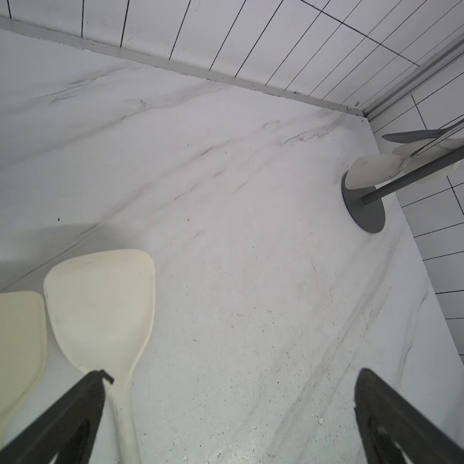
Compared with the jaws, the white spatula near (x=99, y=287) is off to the left.
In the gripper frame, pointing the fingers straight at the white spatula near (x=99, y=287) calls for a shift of 4.2 inches left and 2.2 inches down.
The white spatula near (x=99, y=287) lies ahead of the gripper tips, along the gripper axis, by 4.8 inches.
